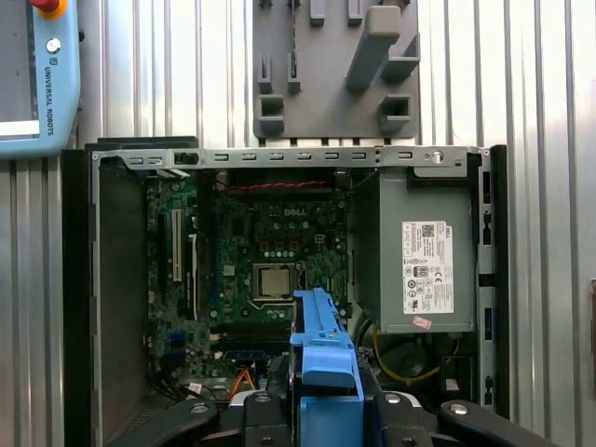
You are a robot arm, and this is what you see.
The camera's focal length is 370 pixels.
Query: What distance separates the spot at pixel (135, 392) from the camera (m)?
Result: Roughly 0.400 m from the viewpoint.
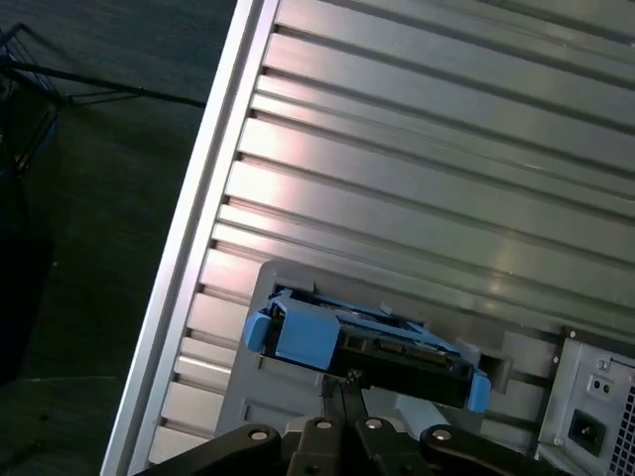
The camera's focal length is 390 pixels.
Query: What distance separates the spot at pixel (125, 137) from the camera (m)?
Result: Roughly 1.164 m from the viewpoint.
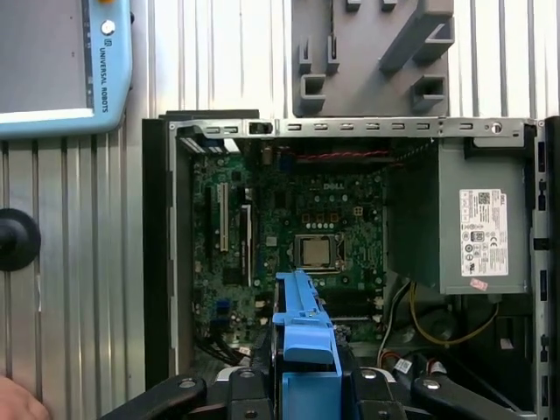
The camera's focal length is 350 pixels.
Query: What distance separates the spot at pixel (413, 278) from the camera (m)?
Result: Roughly 0.368 m from the viewpoint.
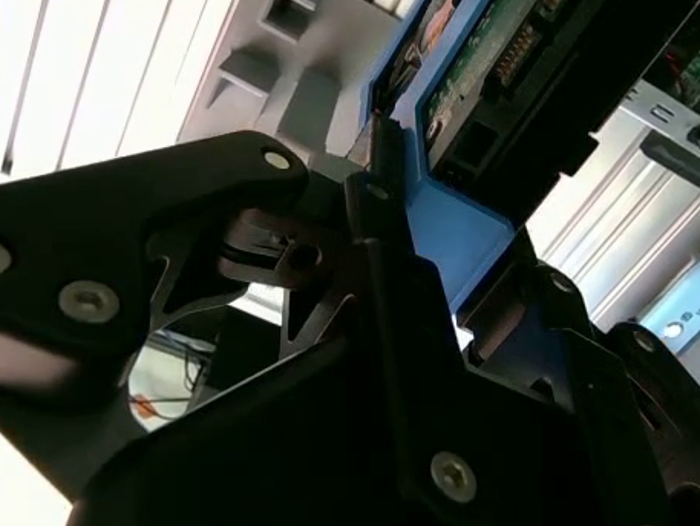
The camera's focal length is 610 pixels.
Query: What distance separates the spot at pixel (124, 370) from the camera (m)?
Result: Roughly 0.072 m from the viewpoint.
